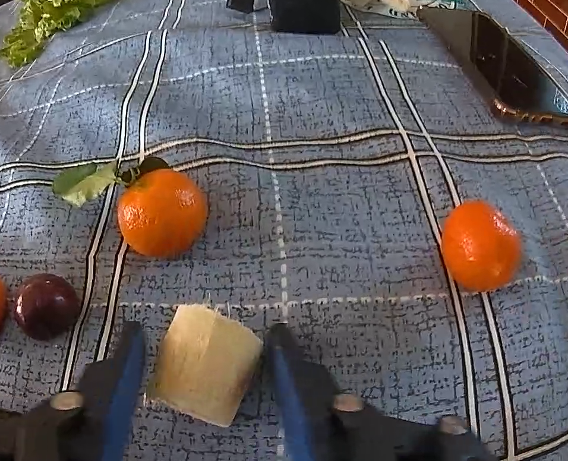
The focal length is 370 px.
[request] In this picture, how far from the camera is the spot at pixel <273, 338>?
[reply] 113 mm.
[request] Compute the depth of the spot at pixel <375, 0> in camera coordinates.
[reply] 268 mm.
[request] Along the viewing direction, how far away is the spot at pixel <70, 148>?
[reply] 190 mm.
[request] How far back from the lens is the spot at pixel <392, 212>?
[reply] 159 mm.
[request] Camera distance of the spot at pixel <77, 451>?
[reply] 55 mm.
